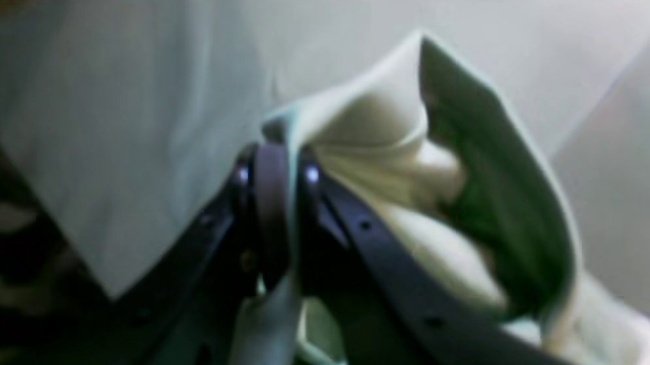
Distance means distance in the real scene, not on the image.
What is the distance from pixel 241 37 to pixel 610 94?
31.5cm

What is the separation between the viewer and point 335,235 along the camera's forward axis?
84mm

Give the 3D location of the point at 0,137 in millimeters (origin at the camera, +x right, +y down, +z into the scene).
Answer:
(-301, -43, 305)

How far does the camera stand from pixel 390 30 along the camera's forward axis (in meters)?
0.341

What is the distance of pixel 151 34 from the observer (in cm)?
34.9

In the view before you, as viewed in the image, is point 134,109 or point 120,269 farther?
point 134,109

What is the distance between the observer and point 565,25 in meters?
0.339

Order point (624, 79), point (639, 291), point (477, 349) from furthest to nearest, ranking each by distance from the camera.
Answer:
point (624, 79) > point (639, 291) > point (477, 349)

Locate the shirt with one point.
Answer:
(459, 177)

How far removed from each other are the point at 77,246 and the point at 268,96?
19.8cm

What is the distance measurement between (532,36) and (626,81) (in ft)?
0.261

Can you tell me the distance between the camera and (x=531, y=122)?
0.301 metres

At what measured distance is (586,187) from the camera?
0.278m

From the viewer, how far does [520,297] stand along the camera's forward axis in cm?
21.3

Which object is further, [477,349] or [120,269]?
[120,269]

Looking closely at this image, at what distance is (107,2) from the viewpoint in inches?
14.53

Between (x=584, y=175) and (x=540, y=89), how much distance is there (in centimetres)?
7.8

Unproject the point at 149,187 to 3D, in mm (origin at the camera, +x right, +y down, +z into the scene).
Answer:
(-144, 4, 281)
